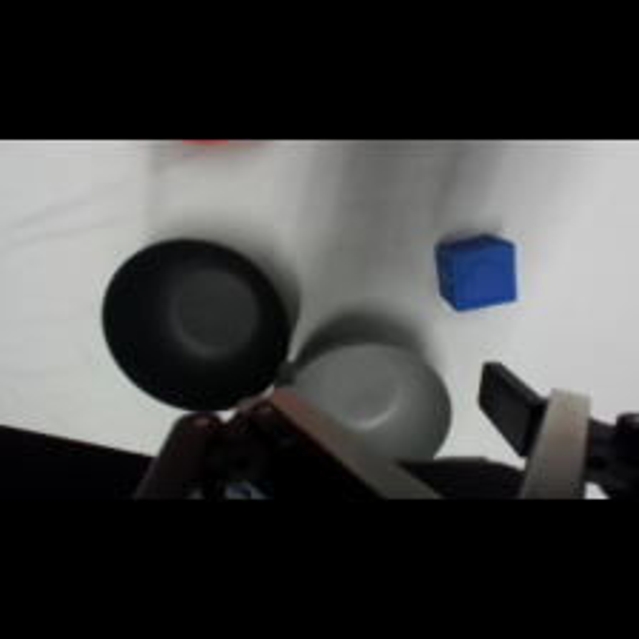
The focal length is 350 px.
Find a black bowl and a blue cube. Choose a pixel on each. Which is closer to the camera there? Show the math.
Black bowl: at (195, 323), depth ≈ 37.3 cm
Blue cube: at (477, 272), depth ≈ 30.4 cm
Comparison: 30.4 < 37.3
Answer: blue cube
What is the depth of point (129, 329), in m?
0.34
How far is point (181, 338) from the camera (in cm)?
37.7
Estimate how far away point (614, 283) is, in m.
0.36
